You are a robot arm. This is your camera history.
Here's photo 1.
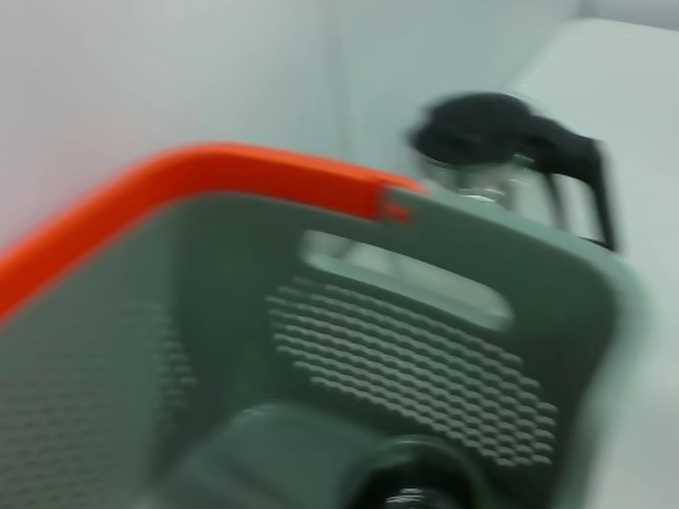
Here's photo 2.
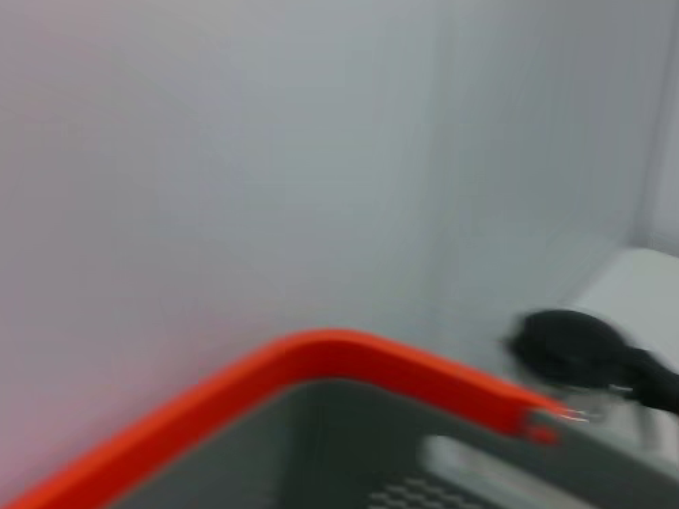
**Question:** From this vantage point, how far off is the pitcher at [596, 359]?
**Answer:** 503 mm, roughly.

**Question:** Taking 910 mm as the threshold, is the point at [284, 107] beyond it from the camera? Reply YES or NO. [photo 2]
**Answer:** NO

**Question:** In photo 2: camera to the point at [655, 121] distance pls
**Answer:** Somewhere near 768 mm.

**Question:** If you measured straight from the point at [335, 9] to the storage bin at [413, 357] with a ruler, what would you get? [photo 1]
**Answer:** Just about 240 mm.

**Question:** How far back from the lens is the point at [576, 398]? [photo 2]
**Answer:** Approximately 496 mm.

